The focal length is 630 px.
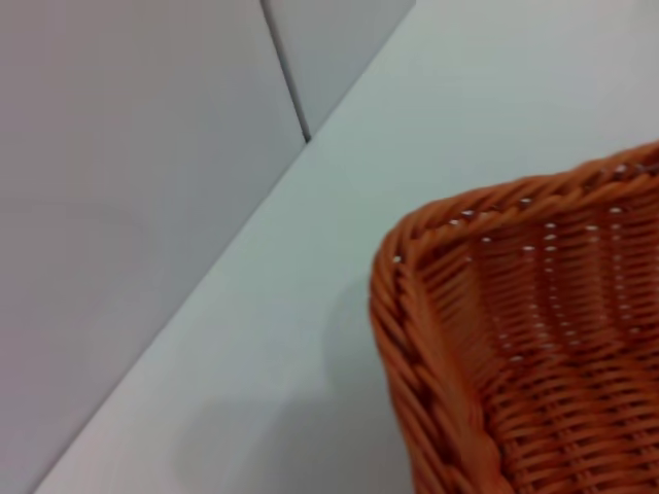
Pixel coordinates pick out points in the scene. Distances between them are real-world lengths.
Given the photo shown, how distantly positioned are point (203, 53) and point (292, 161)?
11.8 cm

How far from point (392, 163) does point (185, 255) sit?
0.133 m

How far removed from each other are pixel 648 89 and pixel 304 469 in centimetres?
28.8

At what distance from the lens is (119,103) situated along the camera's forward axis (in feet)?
0.836

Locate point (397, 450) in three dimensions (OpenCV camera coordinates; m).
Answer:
(0.036, 0.095, 0.297)

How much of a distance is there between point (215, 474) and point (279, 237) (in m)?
0.134

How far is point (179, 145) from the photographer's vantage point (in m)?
0.296

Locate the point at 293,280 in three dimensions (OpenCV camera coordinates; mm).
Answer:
(-16, 17, 351)

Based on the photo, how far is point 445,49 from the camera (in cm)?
41.0

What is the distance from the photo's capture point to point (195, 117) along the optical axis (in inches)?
11.62

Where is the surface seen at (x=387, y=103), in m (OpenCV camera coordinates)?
(0.041, -0.093, 0.397)

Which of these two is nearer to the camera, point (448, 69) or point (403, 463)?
point (403, 463)

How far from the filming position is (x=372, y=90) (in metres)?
0.404

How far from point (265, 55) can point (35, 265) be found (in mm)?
148

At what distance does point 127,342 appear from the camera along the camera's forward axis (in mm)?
335

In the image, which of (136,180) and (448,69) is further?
(448,69)

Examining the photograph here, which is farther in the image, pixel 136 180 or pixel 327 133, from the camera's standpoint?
pixel 327 133

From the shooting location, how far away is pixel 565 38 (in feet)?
1.307

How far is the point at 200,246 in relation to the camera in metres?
0.348

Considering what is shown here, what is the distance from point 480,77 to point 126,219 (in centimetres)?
23.6

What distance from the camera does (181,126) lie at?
0.290m
